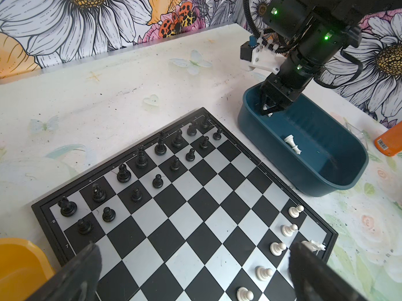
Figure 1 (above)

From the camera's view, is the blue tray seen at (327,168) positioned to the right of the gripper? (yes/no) Yes
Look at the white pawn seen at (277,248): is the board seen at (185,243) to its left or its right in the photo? left
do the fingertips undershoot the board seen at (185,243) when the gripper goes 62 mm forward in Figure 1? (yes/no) Yes
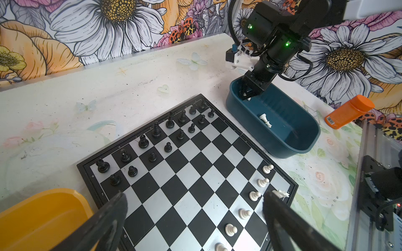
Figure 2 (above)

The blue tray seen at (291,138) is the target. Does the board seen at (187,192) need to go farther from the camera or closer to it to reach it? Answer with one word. farther
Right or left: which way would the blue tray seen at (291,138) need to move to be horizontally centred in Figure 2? left
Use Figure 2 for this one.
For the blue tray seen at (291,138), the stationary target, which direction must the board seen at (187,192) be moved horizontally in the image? right
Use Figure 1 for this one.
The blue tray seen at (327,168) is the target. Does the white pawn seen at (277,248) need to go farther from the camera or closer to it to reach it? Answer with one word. farther
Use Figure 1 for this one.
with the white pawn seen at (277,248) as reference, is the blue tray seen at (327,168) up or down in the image up
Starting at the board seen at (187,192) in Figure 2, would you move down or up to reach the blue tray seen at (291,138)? up
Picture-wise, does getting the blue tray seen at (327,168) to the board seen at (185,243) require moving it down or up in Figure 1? down
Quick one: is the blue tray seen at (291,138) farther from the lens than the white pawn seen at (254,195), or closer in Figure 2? farther
